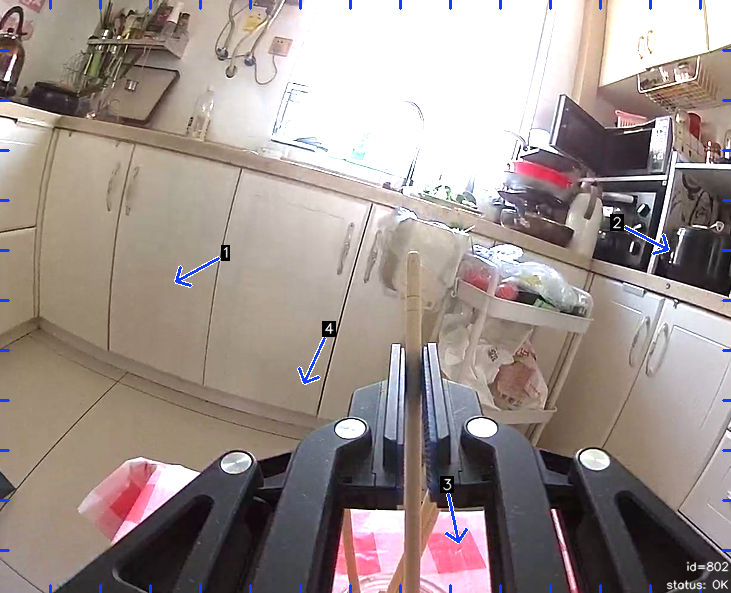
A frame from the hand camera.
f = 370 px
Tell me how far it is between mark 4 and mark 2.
About 48.7 inches
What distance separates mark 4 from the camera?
About 42.5 inches
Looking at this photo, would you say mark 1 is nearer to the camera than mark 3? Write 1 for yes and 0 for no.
0
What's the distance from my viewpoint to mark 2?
About 35.0 inches
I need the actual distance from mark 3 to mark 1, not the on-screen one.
About 38.0 inches
